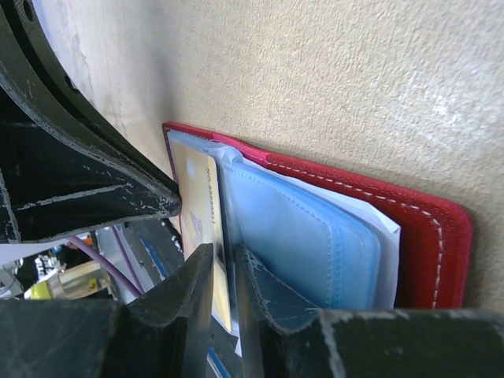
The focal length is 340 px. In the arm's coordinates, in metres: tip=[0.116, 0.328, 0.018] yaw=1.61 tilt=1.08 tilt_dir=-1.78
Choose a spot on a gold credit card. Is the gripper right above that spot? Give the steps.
Gold credit card: at (194, 164)
Going straight down, the gripper lands at: (228, 252)
Gap right in the picture ≈ -0.030 m
Gap up in the picture ≈ 0.028 m
Picture right, in the arm's axes = (cos(yaw), sin(yaw)) = (cos(1.61), sin(1.61)) = (-0.039, 0.999)
Picture up, in the arm's axes = (-sin(yaw), cos(yaw)) = (-0.999, -0.039)
Move = gap right × picture right + gap up × picture up = -0.030 × (-0.039, 0.999) + 0.028 × (-0.999, -0.039) = (-0.027, -0.031) m
Target = tip + move = (0.116, 0.328) + (-0.027, -0.031) = (0.089, 0.297) m
Length of the move = √((-0.027)² + (-0.031)²) = 0.041 m
Lined up (within 0.02 m)? 0.041 ≥ 0.02, so no
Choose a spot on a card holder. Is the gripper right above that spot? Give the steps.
Card holder: at (432, 220)
Going straight down, the gripper lands at: (228, 252)
Gap right in the picture ≈ 0.069 m
Gap up in the picture ≈ 0.061 m
Picture right, in the arm's axes = (cos(yaw), sin(yaw)) = (cos(1.61), sin(1.61)) = (-0.039, 0.999)
Picture up, in the arm's axes = (-sin(yaw), cos(yaw)) = (-0.999, -0.039)
Move = gap right × picture right + gap up × picture up = 0.069 × (-0.039, 0.999) + 0.061 × (-0.999, -0.039) = (-0.064, 0.067) m
Target = tip + move = (0.116, 0.328) + (-0.064, 0.067) = (0.052, 0.395) m
Length of the move = √((-0.064)² + 0.067²) = 0.093 m
Lined up (within 0.02 m)? 0.093 ≥ 0.02, so no
